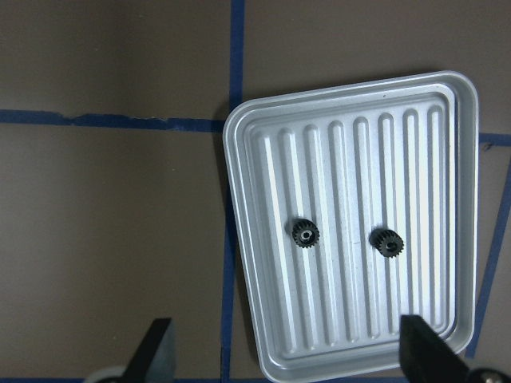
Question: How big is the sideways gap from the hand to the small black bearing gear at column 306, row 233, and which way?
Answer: right by 2.9 centimeters

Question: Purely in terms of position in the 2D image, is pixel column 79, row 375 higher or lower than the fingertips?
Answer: lower

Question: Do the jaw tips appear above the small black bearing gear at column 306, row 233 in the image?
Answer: nope

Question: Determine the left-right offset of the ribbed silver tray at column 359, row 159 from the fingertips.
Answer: right by 7.0 centimeters

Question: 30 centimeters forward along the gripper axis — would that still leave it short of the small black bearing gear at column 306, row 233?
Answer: nope

